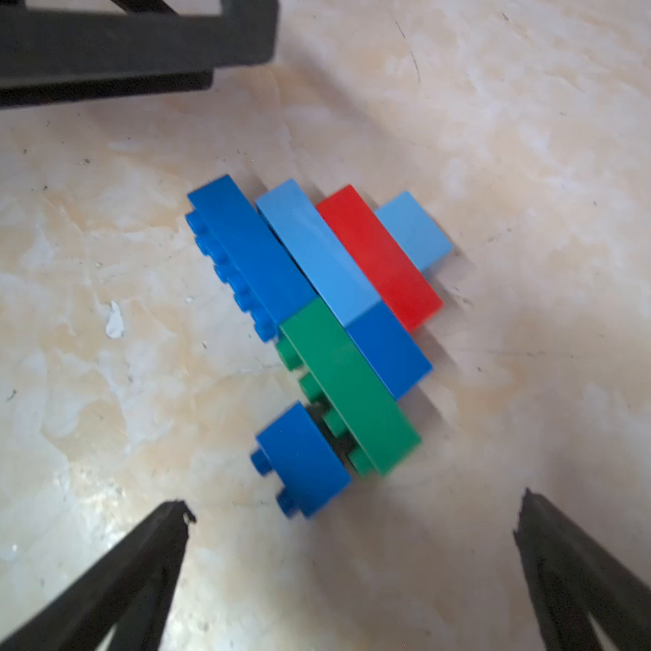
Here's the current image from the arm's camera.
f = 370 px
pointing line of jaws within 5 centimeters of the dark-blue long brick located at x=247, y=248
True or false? False.
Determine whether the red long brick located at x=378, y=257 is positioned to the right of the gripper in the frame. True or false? True.
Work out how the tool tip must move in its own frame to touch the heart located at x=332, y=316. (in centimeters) 0.7 centimeters to the left, 2.6 centimeters up, 6.6 centimeters forward.
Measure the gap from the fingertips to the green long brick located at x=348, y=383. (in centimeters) 5.0 centimeters.
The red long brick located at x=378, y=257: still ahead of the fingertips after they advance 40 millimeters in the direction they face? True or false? True.
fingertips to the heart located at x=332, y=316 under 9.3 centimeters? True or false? True.
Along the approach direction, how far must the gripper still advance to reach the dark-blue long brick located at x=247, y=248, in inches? 3.2 inches.
